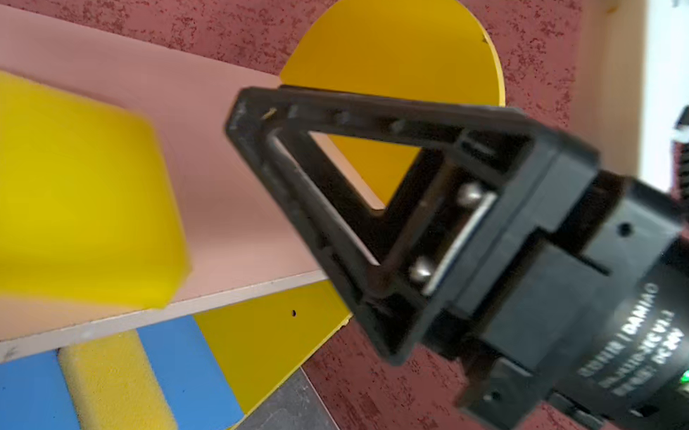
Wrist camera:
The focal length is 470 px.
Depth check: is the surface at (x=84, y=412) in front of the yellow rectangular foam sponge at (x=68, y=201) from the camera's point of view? No
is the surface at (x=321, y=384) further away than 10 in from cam Yes
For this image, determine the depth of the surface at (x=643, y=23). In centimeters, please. Roughly 13.8 cm
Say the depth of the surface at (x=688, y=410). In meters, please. Roughly 0.148 m
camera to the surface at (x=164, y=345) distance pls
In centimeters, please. Roughly 48.0 cm
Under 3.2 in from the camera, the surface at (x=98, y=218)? No
